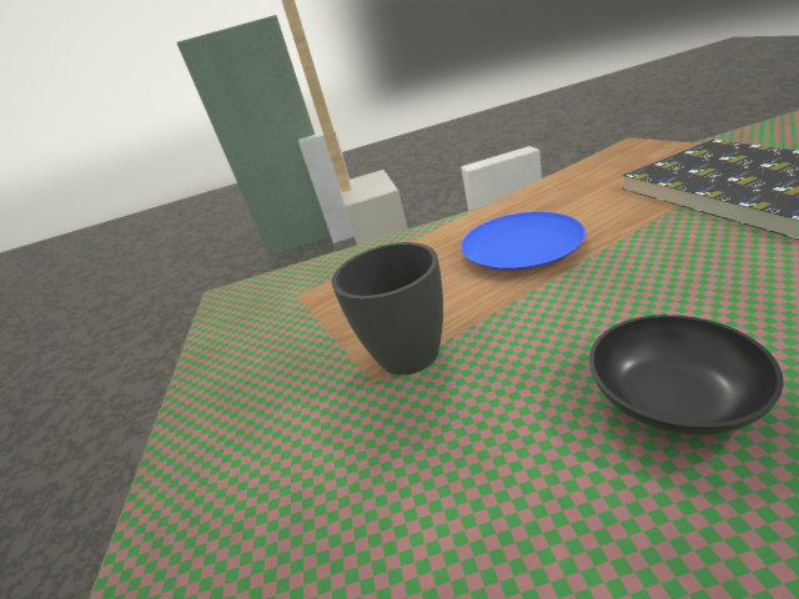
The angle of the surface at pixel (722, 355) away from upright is 42 deg.
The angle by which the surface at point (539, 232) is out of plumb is 88 deg.
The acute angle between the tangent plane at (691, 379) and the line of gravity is 90 deg.
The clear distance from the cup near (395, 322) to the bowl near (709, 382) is 0.121 m.
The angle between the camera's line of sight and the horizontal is 31 deg.
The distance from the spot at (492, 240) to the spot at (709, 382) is 0.313 m.
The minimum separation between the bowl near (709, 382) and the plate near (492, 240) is 0.143 m.
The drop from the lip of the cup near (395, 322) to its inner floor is 0.091 m.
